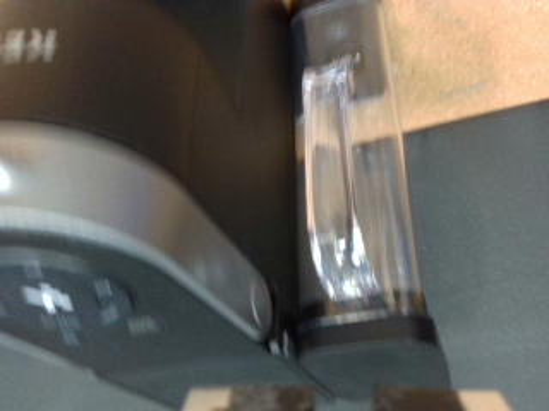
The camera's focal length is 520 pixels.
depth of point x=84, y=358
=> 11.1 inches
depth of point x=290, y=381
=> 12.8 inches
depth of point x=381, y=156
=> 12.6 inches
